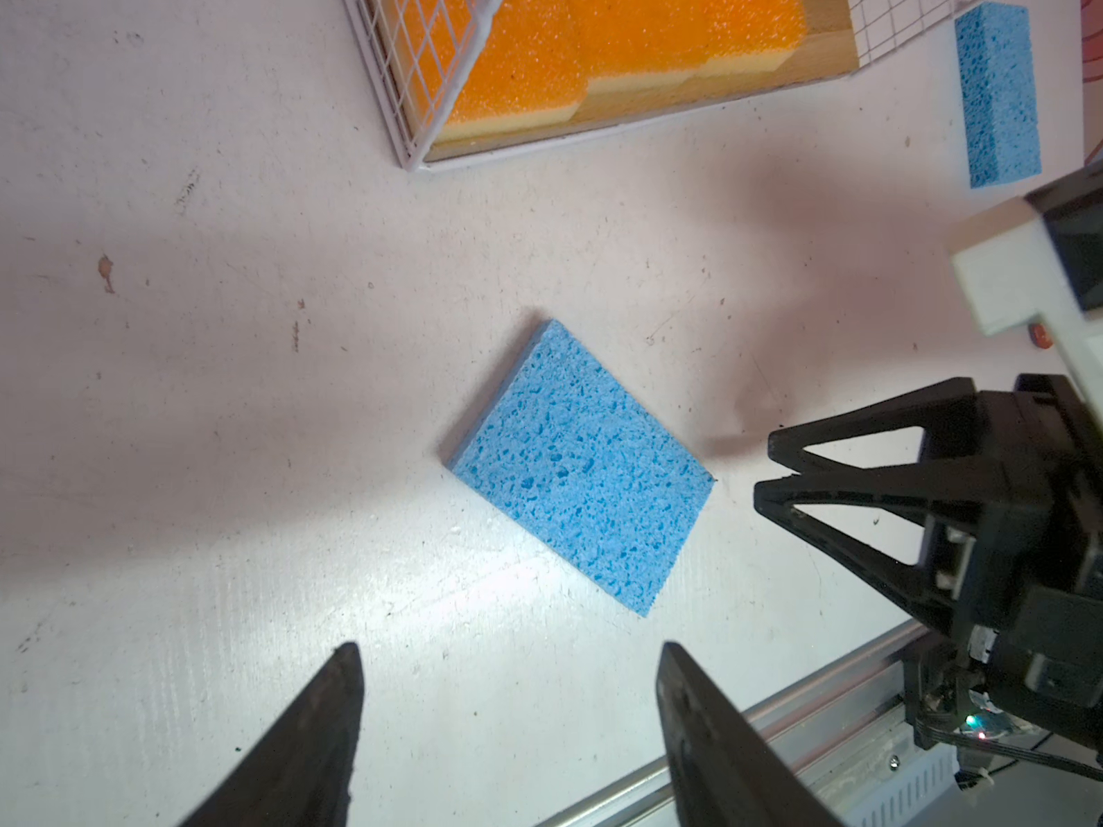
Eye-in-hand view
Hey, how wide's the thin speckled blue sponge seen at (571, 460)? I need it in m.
0.074
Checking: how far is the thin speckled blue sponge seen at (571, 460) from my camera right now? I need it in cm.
20.2
